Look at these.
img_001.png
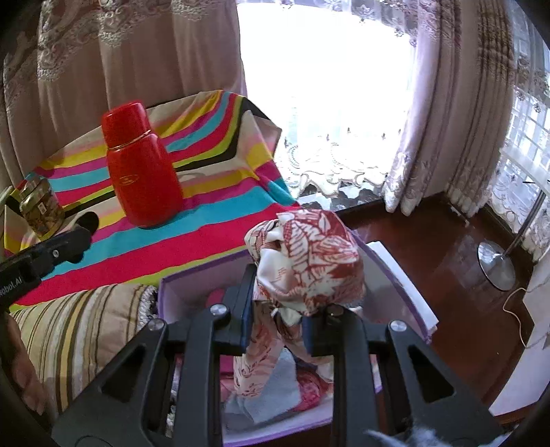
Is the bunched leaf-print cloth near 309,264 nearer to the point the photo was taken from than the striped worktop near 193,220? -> Yes.
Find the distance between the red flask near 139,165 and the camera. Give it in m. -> About 0.290 m.
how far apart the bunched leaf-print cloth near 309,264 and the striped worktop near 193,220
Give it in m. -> About 0.338 m.
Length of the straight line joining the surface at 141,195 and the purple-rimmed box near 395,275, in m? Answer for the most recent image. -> About 0.429 m.
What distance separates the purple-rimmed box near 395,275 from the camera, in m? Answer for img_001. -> About 0.266 m.
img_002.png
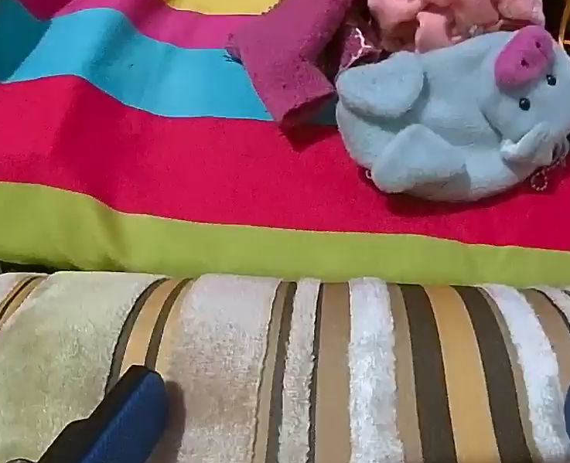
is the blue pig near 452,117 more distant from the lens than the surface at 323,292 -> Yes.
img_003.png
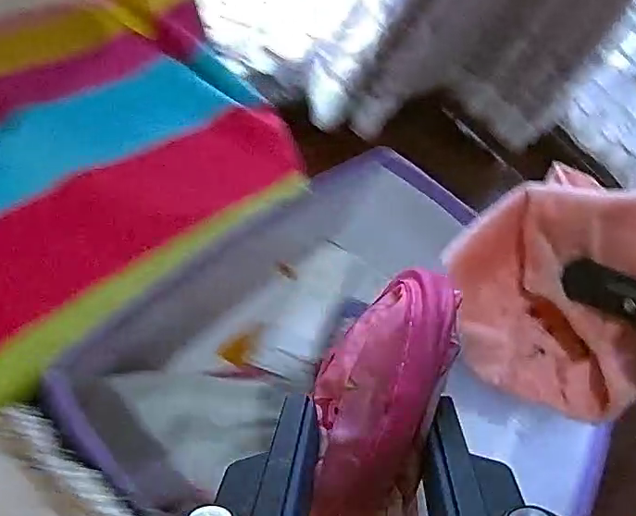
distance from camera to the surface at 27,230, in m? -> About 0.265 m.
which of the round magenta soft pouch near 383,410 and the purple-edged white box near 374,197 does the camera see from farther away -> The purple-edged white box.
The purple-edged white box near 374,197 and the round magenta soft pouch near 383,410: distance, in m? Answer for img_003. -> About 0.338 m.
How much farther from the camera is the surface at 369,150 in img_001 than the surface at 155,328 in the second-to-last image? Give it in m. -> 0.924 m.
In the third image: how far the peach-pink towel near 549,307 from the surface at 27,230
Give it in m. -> About 0.254 m.
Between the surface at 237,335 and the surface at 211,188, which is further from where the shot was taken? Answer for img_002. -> The surface at 211,188.
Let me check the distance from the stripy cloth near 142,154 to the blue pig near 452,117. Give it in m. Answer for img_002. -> About 0.150 m.
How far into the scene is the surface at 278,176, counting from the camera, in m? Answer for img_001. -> About 0.444 m.
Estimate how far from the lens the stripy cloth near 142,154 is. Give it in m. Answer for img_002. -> About 0.232 m.
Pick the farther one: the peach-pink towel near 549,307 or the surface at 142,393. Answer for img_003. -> The surface at 142,393.
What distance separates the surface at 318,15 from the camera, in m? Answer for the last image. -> About 1.300 m.
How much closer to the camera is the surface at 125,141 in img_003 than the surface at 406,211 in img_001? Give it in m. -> 0.764 m.
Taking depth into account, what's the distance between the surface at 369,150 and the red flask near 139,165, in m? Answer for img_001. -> About 1.108 m.
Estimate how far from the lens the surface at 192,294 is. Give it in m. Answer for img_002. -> About 0.148 m.
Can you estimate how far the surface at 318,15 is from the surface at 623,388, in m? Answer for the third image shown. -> About 1.267 m.
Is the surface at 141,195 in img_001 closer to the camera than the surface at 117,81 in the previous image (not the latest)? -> No.
